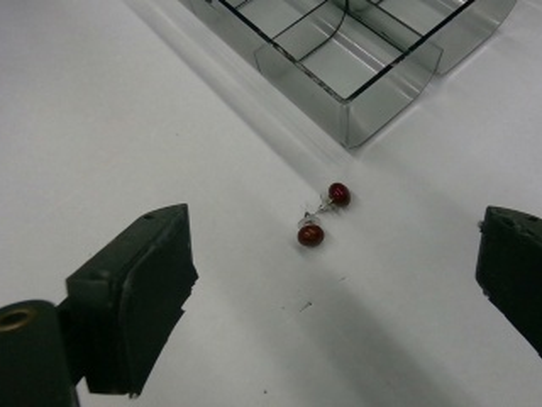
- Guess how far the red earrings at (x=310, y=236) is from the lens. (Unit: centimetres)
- 15.6cm
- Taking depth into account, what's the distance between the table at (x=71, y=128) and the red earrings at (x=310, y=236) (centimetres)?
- 14.9cm
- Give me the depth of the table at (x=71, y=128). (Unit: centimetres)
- 21.1cm
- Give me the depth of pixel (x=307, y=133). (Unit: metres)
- 0.184m
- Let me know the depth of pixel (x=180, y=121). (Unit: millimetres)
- 201mm
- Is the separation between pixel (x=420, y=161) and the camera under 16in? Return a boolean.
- True
